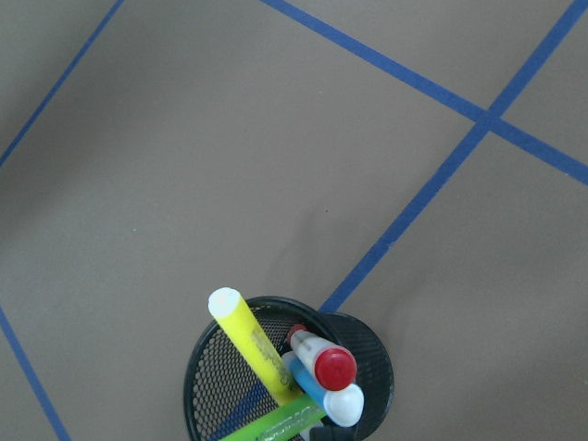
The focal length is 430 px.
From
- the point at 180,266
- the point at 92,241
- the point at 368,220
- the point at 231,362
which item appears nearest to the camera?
the point at 231,362

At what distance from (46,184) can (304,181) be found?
0.960ft

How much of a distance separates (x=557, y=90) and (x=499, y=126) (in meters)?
0.040

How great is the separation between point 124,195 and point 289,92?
0.181m

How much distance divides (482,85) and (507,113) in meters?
0.027

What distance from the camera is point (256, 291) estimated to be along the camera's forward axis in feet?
1.049

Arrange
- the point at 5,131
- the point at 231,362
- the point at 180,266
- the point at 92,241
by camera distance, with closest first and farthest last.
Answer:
the point at 231,362 → the point at 180,266 → the point at 92,241 → the point at 5,131

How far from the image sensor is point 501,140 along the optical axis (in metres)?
0.275

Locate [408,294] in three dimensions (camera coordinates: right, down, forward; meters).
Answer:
(0.074, 0.048, 0.276)

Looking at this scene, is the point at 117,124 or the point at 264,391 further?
the point at 117,124

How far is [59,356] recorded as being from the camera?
15.09 inches

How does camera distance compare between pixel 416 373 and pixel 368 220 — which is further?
pixel 368 220

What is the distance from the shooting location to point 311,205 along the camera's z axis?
318 mm

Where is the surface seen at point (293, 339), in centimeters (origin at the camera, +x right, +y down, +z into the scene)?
(0.0, 6.4, 22.9)

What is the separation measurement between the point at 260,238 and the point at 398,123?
0.435 feet

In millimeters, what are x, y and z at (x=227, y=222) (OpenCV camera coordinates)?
(-54, 2, 345)

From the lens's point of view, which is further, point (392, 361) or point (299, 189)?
point (299, 189)

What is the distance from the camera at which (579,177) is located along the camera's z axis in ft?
0.827

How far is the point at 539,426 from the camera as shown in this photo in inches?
9.16

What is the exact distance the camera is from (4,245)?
0.451 m

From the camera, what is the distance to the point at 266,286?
1.042 ft

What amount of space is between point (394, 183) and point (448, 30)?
0.119m

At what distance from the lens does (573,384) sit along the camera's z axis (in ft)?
0.757
